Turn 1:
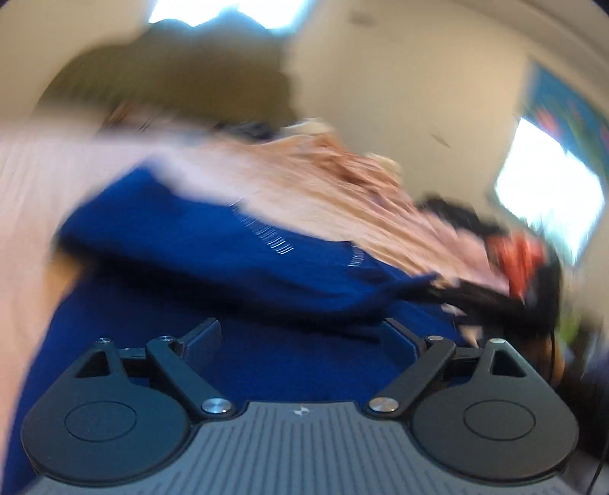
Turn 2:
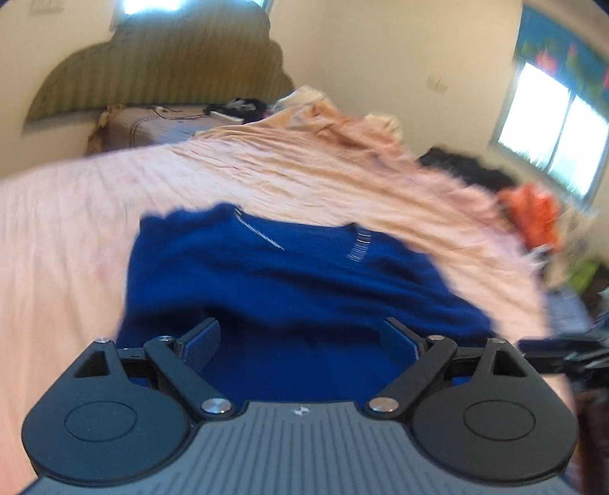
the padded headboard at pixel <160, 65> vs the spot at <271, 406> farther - the padded headboard at pixel <160, 65>
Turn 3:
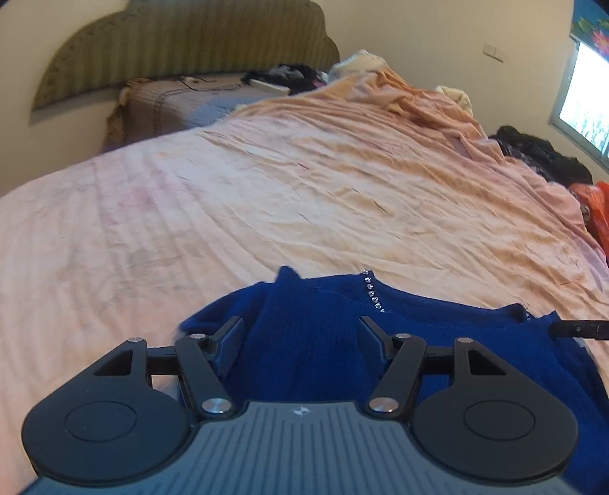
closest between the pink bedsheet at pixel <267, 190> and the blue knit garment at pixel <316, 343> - the blue knit garment
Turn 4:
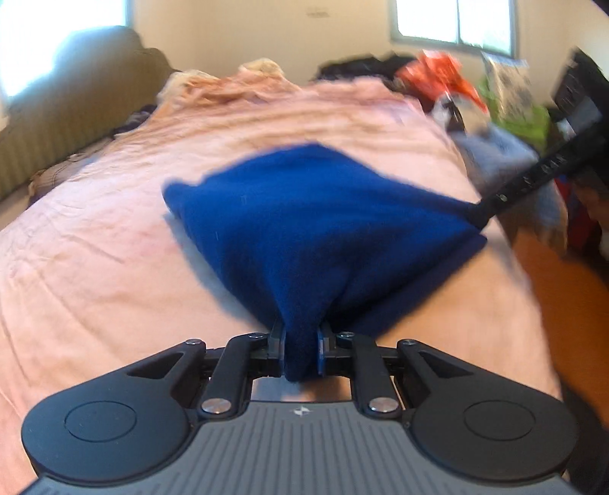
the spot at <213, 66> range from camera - 208 cm
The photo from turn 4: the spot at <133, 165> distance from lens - 51 cm
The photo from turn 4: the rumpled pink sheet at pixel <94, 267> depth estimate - 23 cm
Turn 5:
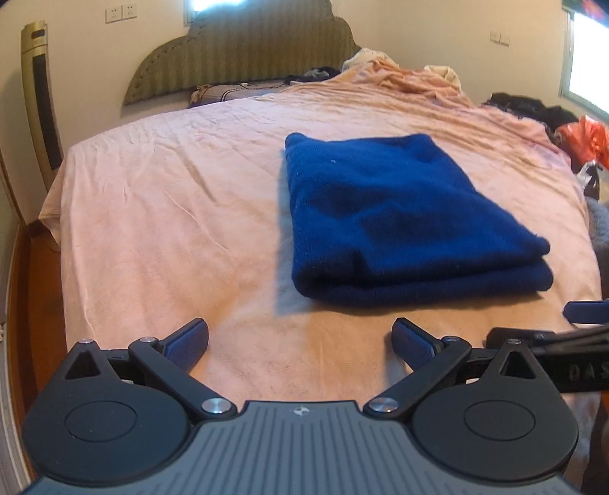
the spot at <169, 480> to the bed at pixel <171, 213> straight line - 23 cm
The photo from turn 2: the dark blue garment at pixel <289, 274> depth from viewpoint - 28 cm
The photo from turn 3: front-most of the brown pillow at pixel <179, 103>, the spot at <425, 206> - the spot at <425, 206>
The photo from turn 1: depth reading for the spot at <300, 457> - 4 cm
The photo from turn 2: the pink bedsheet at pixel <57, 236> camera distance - 23 cm
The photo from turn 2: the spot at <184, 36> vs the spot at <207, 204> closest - the spot at <207, 204>
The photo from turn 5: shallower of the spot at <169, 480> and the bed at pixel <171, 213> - the spot at <169, 480>
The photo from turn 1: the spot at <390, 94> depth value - 212 cm
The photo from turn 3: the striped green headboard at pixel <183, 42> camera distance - 92 cm
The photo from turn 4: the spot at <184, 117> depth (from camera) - 82 cm
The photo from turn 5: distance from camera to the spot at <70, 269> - 17 cm
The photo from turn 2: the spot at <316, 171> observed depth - 65 cm
